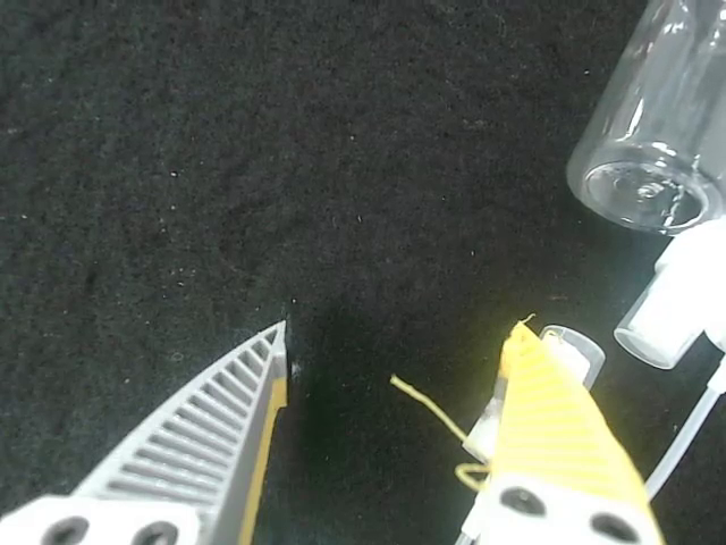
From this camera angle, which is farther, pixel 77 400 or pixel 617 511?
pixel 77 400

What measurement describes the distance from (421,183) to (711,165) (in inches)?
2.81

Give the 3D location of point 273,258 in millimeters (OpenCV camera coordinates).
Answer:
(-21, -2, 147)

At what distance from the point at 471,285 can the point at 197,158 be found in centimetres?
8.7

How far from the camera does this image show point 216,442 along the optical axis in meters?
0.086

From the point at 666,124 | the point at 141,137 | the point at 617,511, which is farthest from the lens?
the point at 141,137

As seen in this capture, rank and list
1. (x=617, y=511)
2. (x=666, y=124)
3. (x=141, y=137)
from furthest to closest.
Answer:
1. (x=141, y=137)
2. (x=666, y=124)
3. (x=617, y=511)

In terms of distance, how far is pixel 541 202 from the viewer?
156 mm

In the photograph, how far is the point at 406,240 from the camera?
151 millimetres

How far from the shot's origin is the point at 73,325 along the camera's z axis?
13.9cm

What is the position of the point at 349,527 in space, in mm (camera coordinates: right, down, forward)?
(0, 69, 137)

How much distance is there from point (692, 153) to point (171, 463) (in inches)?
5.05

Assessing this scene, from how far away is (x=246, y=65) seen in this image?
15.5 cm

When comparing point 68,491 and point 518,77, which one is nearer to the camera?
point 68,491

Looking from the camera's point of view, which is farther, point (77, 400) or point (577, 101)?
point (577, 101)

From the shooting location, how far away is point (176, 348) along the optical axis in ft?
0.460

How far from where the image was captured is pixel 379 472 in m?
0.140

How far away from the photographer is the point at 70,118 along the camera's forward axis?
0.148 m

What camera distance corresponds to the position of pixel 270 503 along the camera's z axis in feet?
0.446

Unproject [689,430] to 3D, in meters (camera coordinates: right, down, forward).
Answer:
(0.097, 0.047, 0.147)

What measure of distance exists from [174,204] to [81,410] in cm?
6.0

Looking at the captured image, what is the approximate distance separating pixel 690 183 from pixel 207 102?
0.129 metres
